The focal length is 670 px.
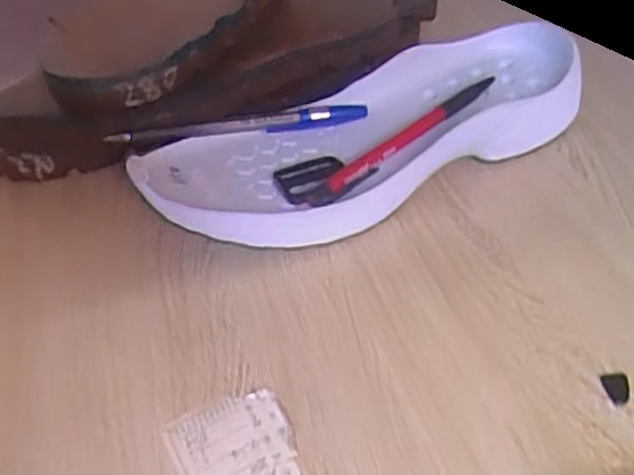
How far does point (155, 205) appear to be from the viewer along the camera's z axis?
0.337m

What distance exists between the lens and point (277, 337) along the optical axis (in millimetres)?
312

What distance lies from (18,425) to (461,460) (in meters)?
0.186

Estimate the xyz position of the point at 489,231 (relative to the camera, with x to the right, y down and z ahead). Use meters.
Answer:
(0.090, -0.003, 0.351)

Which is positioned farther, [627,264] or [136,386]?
[627,264]

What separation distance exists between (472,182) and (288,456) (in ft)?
0.627

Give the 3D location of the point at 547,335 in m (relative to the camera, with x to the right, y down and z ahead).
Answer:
(0.104, 0.044, 0.302)

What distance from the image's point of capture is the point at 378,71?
0.396 metres

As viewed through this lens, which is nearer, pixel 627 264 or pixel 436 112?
pixel 627 264

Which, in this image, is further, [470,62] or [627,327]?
[470,62]

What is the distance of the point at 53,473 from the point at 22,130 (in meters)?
0.203

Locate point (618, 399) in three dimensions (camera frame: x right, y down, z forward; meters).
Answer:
(0.124, 0.067, 0.276)

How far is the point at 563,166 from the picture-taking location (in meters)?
0.387

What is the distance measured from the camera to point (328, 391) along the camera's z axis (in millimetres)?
295

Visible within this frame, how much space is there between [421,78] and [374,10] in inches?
2.14

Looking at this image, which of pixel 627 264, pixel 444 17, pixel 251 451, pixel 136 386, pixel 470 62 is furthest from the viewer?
pixel 444 17

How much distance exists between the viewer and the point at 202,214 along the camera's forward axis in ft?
1.078

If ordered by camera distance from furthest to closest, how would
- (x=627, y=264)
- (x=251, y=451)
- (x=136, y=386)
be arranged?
(x=627, y=264) > (x=136, y=386) > (x=251, y=451)

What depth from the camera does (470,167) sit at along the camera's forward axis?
0.384 m

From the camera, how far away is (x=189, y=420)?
0.281 meters

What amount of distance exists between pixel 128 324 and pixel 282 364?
0.081 metres

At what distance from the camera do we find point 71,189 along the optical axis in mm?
407

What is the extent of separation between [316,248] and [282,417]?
0.096 meters
